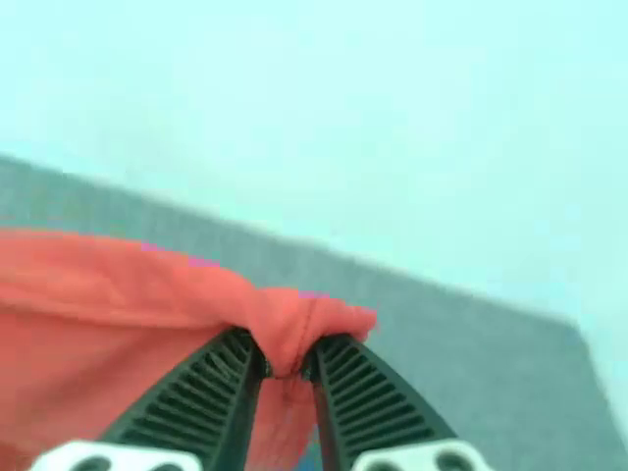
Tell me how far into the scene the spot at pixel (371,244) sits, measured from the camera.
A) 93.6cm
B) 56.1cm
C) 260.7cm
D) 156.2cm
B
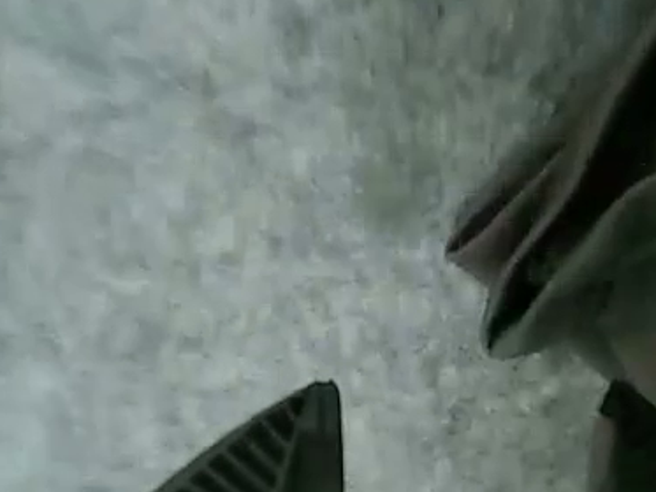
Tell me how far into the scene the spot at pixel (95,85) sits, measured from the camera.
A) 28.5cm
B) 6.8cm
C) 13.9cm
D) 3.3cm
C
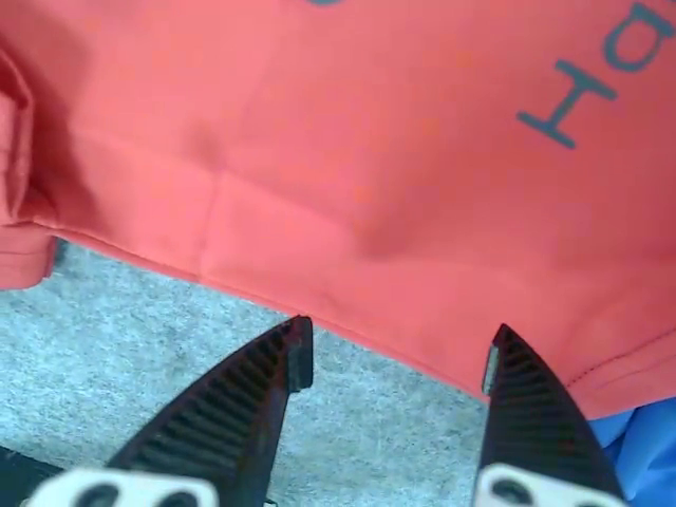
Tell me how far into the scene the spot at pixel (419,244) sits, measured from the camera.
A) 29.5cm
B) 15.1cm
B
